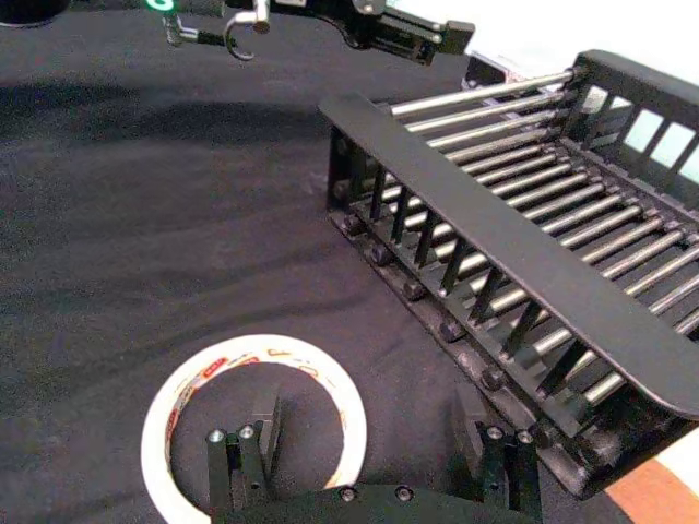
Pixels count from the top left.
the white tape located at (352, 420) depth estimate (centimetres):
19
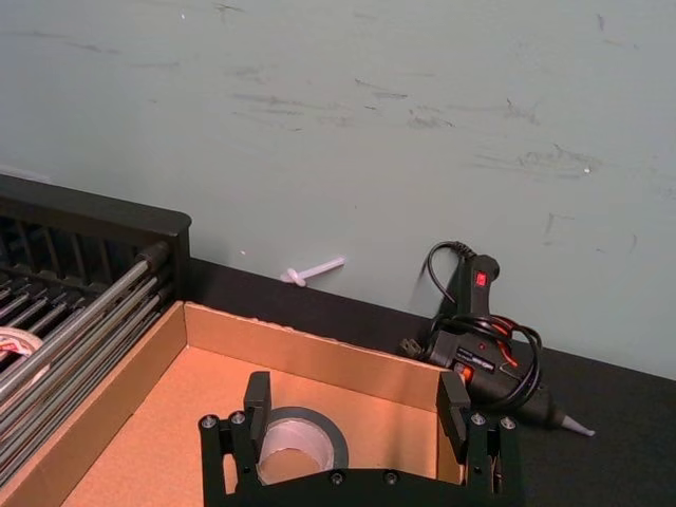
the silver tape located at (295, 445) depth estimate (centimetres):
25
